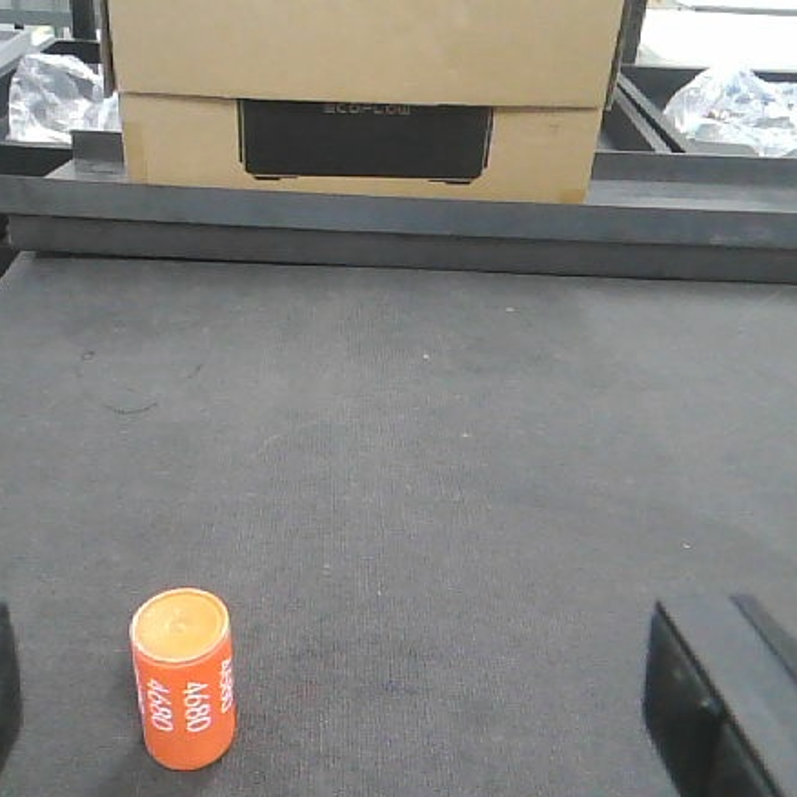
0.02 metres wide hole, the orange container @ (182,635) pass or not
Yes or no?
no

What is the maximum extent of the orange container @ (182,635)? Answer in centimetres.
8.6 centimetres

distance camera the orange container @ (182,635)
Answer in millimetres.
411 millimetres

